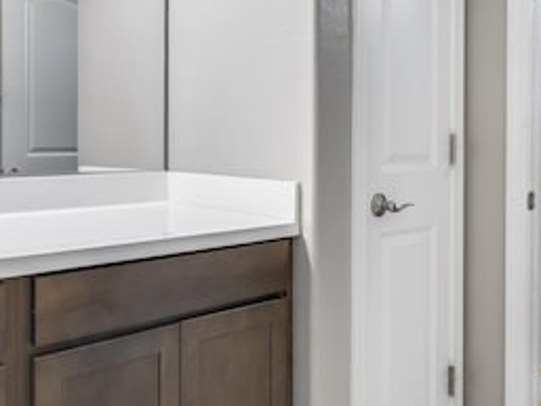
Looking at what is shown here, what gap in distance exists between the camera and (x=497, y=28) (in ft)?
7.08

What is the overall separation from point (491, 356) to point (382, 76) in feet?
3.23

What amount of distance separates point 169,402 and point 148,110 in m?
0.96

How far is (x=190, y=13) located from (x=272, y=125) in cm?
49

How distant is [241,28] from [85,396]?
108 cm

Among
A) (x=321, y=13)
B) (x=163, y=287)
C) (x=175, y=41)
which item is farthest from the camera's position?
(x=175, y=41)

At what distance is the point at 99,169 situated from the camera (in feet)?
6.45

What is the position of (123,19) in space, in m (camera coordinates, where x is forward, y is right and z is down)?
(1.98, -0.47, -0.58)

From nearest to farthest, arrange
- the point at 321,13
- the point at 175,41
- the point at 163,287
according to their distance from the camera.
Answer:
the point at 163,287 → the point at 321,13 → the point at 175,41

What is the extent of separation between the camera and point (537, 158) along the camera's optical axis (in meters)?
2.18

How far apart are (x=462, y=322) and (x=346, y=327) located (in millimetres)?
606

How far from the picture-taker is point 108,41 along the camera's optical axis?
197cm

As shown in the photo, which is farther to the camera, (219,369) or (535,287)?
(535,287)

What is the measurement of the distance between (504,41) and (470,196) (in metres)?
0.51

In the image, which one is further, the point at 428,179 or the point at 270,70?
the point at 428,179

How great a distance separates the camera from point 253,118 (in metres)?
1.83

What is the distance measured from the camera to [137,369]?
1.38 meters

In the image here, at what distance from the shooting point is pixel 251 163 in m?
1.85

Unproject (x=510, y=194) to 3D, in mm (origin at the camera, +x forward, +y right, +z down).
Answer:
(2169, 721, -36)

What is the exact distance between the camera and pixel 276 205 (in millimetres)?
1767

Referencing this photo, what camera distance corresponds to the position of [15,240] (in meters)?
1.44

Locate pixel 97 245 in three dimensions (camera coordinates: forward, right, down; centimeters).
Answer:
(128, -35, 8)

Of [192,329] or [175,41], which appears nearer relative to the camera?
[192,329]
